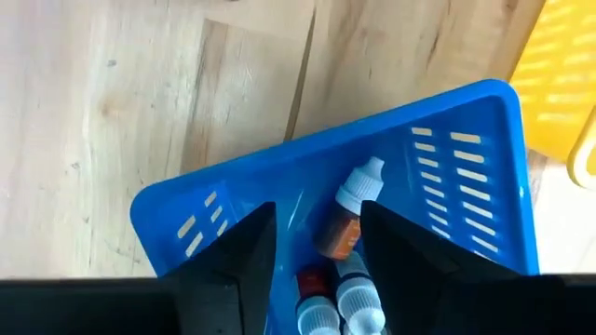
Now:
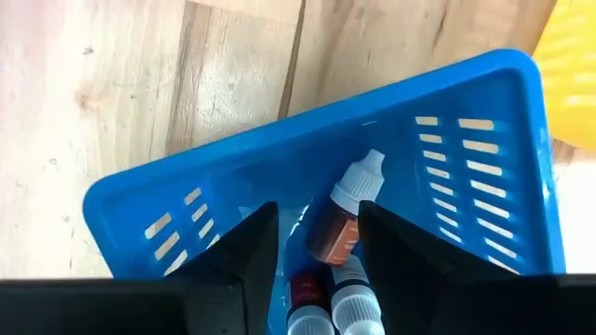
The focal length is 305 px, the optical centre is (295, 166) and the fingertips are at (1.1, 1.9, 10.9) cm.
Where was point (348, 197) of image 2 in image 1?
[351, 198]
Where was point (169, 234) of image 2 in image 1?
[195, 234]
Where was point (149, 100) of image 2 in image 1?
[168, 109]
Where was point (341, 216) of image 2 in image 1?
[345, 215]
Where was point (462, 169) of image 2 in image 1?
[452, 175]
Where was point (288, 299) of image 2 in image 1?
[296, 290]
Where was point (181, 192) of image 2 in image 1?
[201, 196]
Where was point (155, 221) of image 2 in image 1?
[184, 223]
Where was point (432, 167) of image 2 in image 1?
[426, 172]
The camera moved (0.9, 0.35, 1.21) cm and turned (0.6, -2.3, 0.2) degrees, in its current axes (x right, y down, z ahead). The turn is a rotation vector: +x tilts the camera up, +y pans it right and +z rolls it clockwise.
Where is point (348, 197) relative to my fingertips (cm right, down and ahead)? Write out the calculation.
In image 1: (351, 198)
Lens distortion: small
Without the rotation = (351, 198) rotated by (-0.6, 2.3, -0.2) degrees = (364, 201)
Disparity in x = 364 - 348 = 16 px
Pixels from centre = 364 - 295 = 69 px
Depth = (focal length · move right - pixels from centre · move ahead) / disparity = (305 · 0.9 - 69 · 1.21) / 16 = (274.5 - 83.49) / 16 = 191.01 / 16 = 11.9 cm
Right of the camera = (x - centre x) · depth / focal length = (348 - 295) · 11.9 / 305 = 2.1 cm
Down from the camera = (y - centre y) · depth / focal length = (197 - 166) · 11.9 / 305 = 1.2 cm
Offset = (right, down, depth) - fingertips = (2.1, 1.2, 11.9) - (1.1, 1.9, 10.9) = (1.0, -0.7, 1.0) cm
Would closing now pinch that exact spot? maybe
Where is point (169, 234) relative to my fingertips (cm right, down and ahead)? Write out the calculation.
In image 1: (195, 234)
Lens distortion: small
Without the rotation = (195, 234) rotated by (-0.6, 2.3, -0.2) degrees = (208, 237)
Disparity in x = 208 - 169 = 39 px
Pixels from centre = 208 - 295 = -87 px
Depth = (focal length · move right - pixels from centre · move ahead) / disparity = (305 · 0.9 - (-87) · 1.21) / 39 = (274.5 - (-105.27)) / 39 = 379.77 / 39 = 9.7 cm
Right of the camera = (x - centre x) · depth / focal length = (169 - 295) · 9.7 / 305 = -4.0 cm
Down from the camera = (y - centre y) · depth / focal length = (234 - 166) · 9.7 / 305 = 2.2 cm
Offset = (right, down, depth) - fingertips = (-4.0, 2.2, 9.7) - (1.1, 1.9, 10.9) = (-5.1, 0.3, -1.2) cm
Would closing now pinch that exact spot? no
